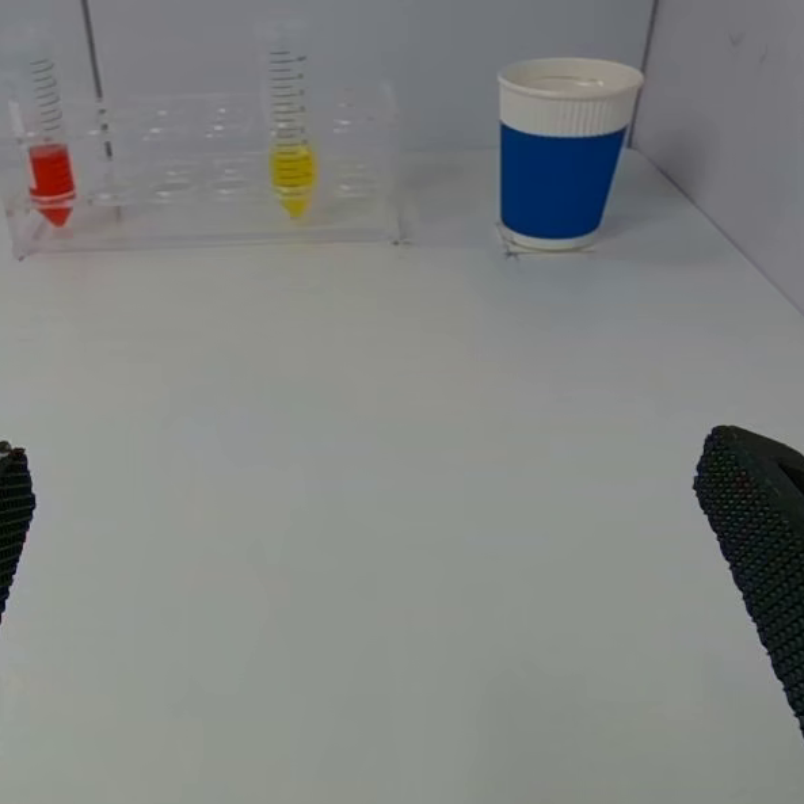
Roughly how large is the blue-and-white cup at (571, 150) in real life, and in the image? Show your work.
Real span ≈ 11.0 cm
Edges: (571, 58), (571, 247)
Span in pixels = 247 − 58 = 189 px
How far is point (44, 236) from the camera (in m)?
0.546
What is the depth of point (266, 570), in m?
0.314
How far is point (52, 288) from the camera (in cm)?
50.5
